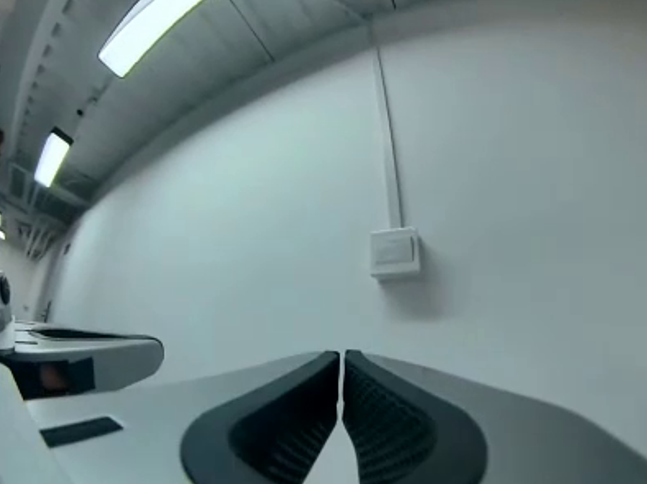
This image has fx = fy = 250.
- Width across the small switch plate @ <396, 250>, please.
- 8.3 centimetres
